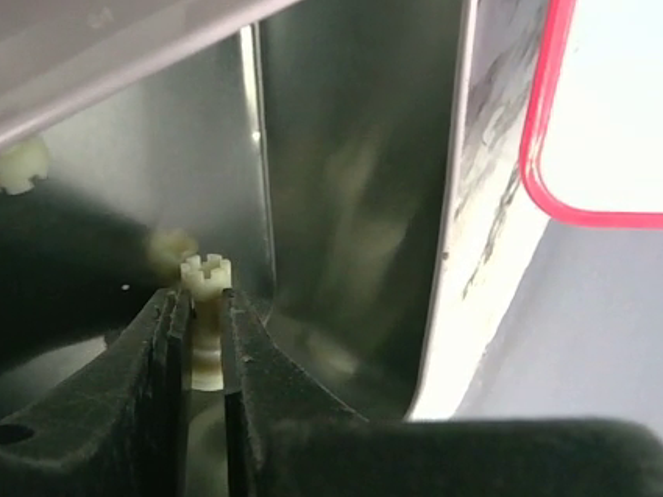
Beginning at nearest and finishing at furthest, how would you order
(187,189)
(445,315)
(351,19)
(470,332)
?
1. (351,19)
2. (187,189)
3. (445,315)
4. (470,332)

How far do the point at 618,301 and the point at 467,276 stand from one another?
0.367 ft

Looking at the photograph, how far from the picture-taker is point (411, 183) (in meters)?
0.129

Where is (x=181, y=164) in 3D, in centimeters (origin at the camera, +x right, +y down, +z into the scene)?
(-3.1, -1.7, 13.6)

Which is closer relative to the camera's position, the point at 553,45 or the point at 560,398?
the point at 553,45

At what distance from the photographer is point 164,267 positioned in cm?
14.5

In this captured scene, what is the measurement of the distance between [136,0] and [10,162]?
0.040 meters

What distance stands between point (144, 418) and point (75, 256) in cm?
5.3

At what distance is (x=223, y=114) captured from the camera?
139mm

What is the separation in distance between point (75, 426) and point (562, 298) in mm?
357

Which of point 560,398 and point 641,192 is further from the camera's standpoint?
point 560,398

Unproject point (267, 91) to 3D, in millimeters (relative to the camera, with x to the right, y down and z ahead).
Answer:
(-14, -34, 144)

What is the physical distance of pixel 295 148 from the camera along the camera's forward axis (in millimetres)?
147

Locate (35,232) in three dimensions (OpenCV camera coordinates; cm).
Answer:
(-5.2, -0.3, 11.3)

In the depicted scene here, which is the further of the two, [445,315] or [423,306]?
[445,315]

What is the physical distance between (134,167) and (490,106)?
16.3 cm

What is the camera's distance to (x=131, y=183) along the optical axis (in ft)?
0.417

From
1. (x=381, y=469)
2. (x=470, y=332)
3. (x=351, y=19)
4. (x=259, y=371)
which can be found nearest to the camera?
(x=381, y=469)

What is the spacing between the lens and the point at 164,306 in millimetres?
126

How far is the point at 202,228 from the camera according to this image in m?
0.149

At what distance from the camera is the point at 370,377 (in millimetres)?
167

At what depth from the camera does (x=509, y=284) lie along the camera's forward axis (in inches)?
14.68
